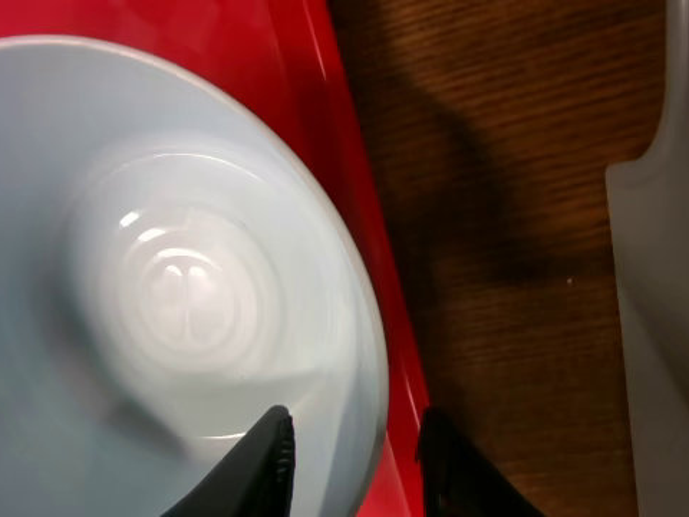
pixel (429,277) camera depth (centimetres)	13
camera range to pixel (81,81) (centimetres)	9
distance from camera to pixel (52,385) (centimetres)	13
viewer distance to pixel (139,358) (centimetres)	14
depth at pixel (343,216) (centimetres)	12
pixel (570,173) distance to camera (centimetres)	12
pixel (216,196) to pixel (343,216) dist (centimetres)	3
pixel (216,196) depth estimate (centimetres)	12
